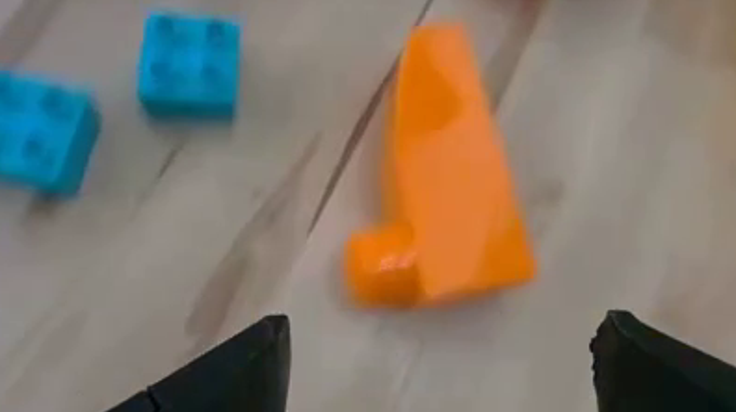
Say which is nearer to the lens: the spot at x=588, y=268 or the spot at x=186, y=379.
spot at x=186, y=379
Say which is nearer to the lens: the spot at x=67, y=264 or the spot at x=694, y=303.
spot at x=67, y=264
Say which is nearer to the lens: the spot at x=218, y=151 or the spot at x=482, y=26.
spot at x=218, y=151
What's the camera depth reading for the spot at x=210, y=99 in millimeters?
205
